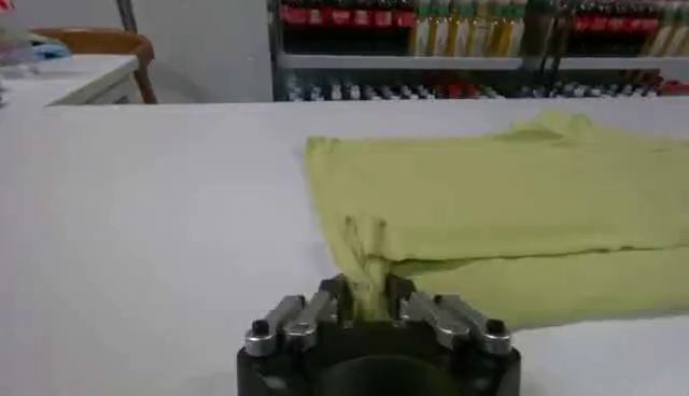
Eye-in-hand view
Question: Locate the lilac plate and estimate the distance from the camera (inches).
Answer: There isn't a lilac plate in this view.

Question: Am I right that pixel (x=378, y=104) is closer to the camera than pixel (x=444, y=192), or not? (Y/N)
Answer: N

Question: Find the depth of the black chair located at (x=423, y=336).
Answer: The camera can't see the black chair from here.

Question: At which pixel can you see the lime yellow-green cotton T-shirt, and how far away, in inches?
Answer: (x=506, y=203), 12.8 in

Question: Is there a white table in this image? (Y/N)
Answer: Y

